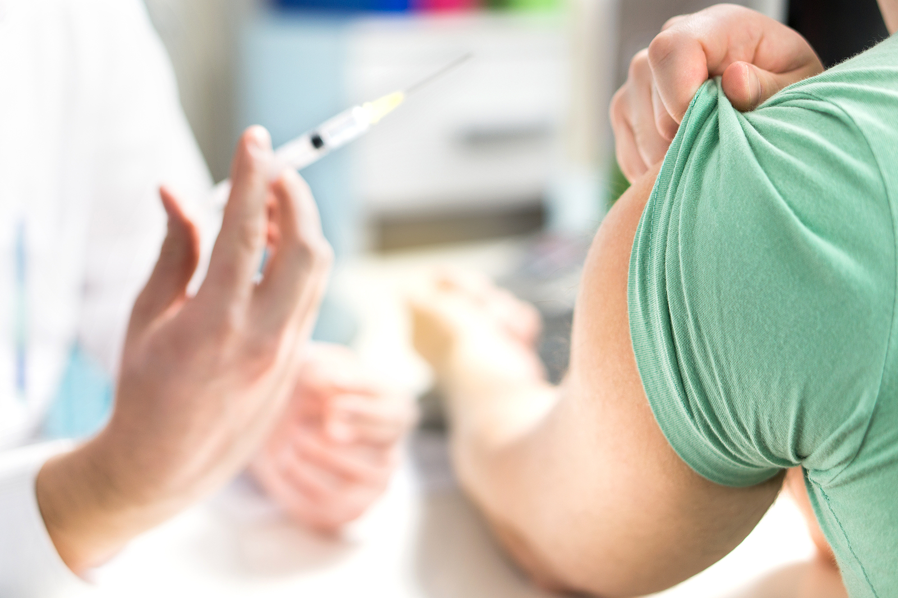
**Question:** How far is the syringe needle at (438,73) to the syringe at (336,132) (mm)?
**Answer:** 50

**Question:** I'm trying to figure out if the syringe at (336,132) or the surface at (602,437) is closer to the camera. Which?
**Answer:** surface at (602,437)

**Question:** I'd like to know which is nearer the camera: the surface at (826,225) or the syringe needle at (438,73).
**Answer:** surface at (826,225)

**Question:** Give me the range from the camera to the surface at (47,91). I need it in mm.
**Answer:** 448

**Question:** Estimate the camera's range to the surface at (890,124). I need it in mm.
**Answer:** 263

**Question:** How far does the surface at (602,437) sit from the surface at (47,91) (mm)?
**Answer:** 298

